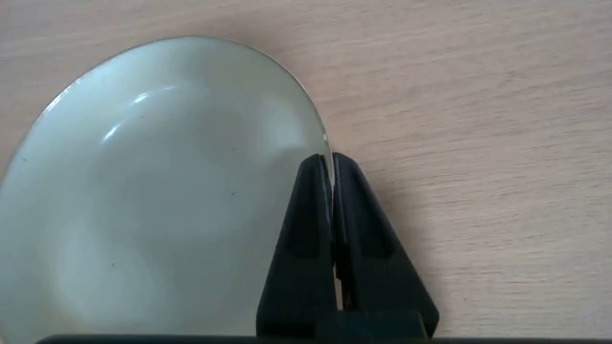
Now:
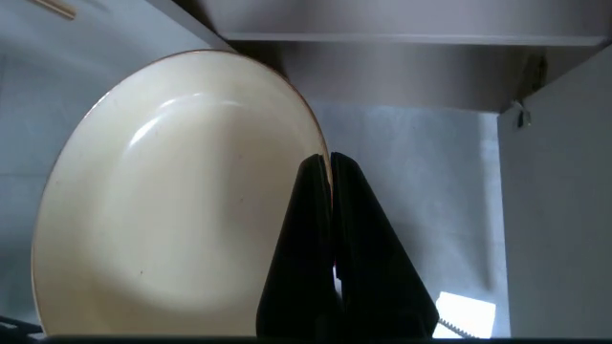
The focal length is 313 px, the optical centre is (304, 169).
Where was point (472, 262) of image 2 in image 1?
out of view
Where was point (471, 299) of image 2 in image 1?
out of view
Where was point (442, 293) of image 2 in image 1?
out of view
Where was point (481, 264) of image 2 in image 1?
out of view
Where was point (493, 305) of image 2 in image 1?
out of view
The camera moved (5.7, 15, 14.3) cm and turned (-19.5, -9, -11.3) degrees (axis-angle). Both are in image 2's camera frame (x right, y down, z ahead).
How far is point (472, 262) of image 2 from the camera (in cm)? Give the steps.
Same point in image 1: out of view, so can't triangulate
Depth by eye ≈ 68.8 cm
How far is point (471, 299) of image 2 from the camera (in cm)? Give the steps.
Same point in image 1: out of view, so can't triangulate
Depth by eye ≈ 68.6 cm
